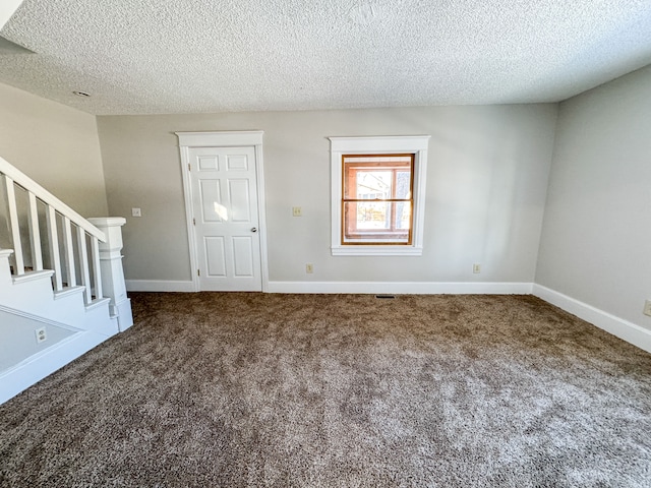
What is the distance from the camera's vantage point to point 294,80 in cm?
237

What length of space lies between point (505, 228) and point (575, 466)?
2672mm

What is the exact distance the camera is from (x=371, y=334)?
7.86 ft

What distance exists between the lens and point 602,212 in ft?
8.11

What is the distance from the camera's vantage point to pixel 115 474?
1.15m

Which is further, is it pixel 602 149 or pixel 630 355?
pixel 602 149

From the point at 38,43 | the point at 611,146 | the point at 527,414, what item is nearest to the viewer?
the point at 527,414

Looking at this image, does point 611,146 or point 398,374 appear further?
point 611,146

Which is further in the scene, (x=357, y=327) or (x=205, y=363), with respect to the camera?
(x=357, y=327)

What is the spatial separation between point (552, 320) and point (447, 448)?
222 cm

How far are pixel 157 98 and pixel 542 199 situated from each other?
15.2ft

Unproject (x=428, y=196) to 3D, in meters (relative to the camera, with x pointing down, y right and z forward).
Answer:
(-0.60, 1.32, 3.25)

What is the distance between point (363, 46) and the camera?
1838 mm

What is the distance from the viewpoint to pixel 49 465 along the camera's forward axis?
120 centimetres

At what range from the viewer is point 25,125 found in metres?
2.58

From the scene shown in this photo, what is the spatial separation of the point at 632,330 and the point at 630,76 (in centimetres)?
222

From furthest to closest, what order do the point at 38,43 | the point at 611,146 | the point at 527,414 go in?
the point at 611,146 → the point at 38,43 → the point at 527,414

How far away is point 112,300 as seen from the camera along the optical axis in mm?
2377

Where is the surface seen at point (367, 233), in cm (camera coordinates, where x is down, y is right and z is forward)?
(-15, 59, 354)

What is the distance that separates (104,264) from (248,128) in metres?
2.17

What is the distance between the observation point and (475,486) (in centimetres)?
110

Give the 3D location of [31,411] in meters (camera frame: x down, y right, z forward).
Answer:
(0.99, -1.75, 1.51)

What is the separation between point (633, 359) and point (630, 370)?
231 millimetres
